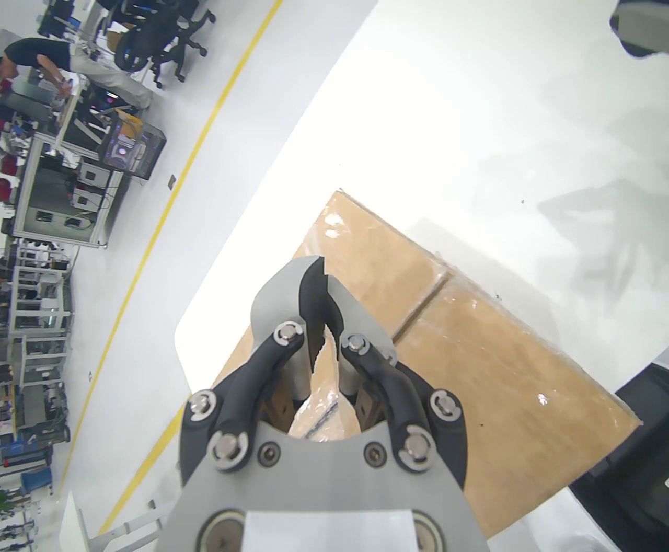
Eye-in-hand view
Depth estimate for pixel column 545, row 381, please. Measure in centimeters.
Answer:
About 12.7 centimeters.
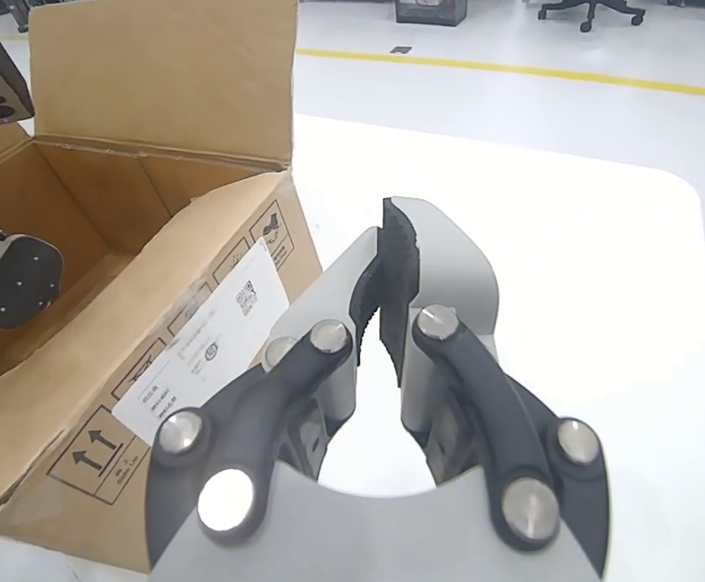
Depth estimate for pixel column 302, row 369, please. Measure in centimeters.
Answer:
About 8.3 centimeters.
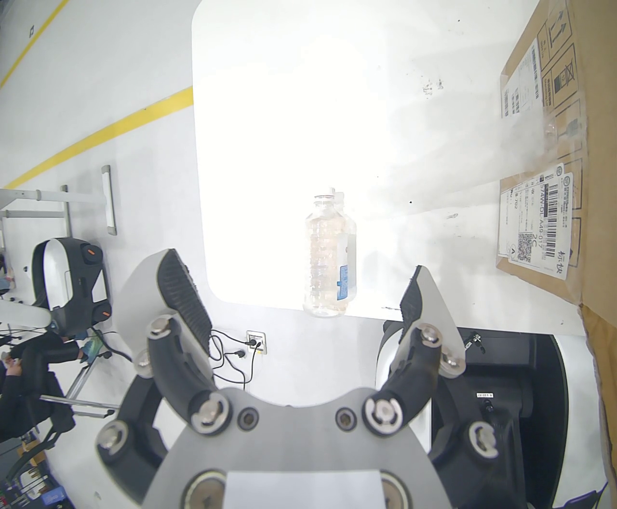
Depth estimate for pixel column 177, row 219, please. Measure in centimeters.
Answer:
About 124.7 centimeters.
